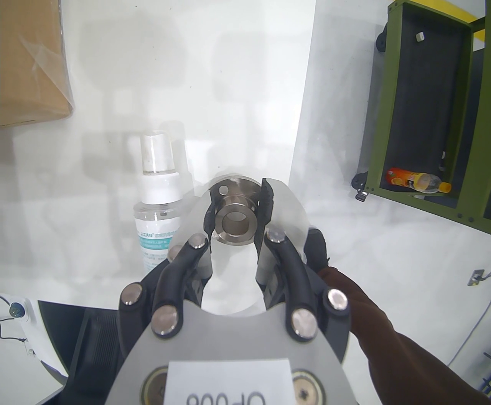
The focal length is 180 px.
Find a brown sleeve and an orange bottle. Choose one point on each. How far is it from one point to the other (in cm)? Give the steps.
Brown sleeve: pixel (368, 326), depth ≈ 46.9 cm
Orange bottle: pixel (417, 179), depth ≈ 56.1 cm
Difference across the image ≈ 47.8 cm
Depth difference = 56.1 - 46.9 = 9.2 cm
Total distance = √(difference across the image² + depth difference²) = √(47.8² + 9.2²) = 48.7 cm
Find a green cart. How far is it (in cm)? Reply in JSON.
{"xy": [422, 96], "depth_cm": 58.8}
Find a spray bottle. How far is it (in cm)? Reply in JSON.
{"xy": [157, 203], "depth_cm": 12.3}
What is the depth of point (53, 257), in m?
0.16
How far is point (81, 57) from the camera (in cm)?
12.1
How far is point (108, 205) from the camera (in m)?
0.15
